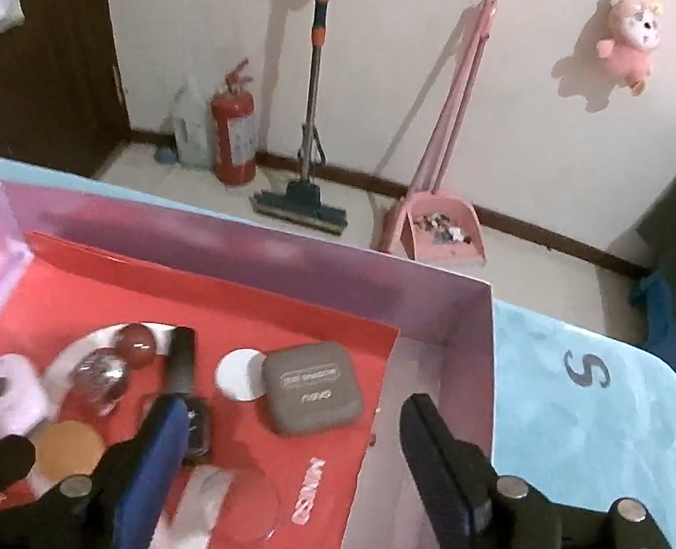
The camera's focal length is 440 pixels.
(1) Give me the depth of the spot at x=133, y=388.
A: 11.3 cm B: 22.1 cm C: 5.8 cm D: 2.9 cm
Solution: B
(2) What is the true 3D distance from the spot at x=97, y=3 to the spot at x=254, y=525?
A: 261.9 cm B: 136.7 cm
Solution: B
(3) What's the distance from my viewpoint to the spot at x=254, y=525?
A: 39.3 cm B: 8.9 cm C: 18.7 cm
Solution: C
(4) Report the depth value at the spot at x=222, y=46.
A: 31.8 cm B: 109.7 cm C: 59.1 cm
Solution: B
(5) If I'm looking through this camera, how far away is the spot at x=188, y=299?
A: 66.1 cm B: 25.1 cm C: 40.7 cm D: 15.4 cm
Solution: B
(6) Depth estimate for the spot at x=433, y=150, please.
A: 266.4 cm B: 118.4 cm C: 177.6 cm D: 399.7 cm
Solution: B
